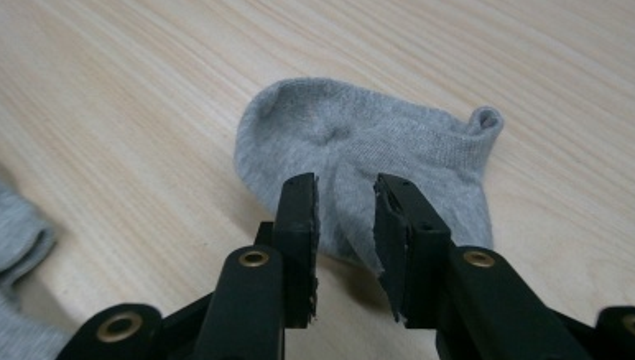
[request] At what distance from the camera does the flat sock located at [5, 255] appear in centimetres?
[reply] The flat sock located at [5, 255] lies at roughly 11.4 centimetres from the camera.
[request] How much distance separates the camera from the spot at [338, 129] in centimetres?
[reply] The distance from the camera to the spot at [338, 129] is 14.9 centimetres.
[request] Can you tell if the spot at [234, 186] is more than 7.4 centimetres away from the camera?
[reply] Yes
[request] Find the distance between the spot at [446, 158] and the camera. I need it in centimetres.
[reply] Looking through the camera, the spot at [446, 158] is about 13.6 centimetres away.
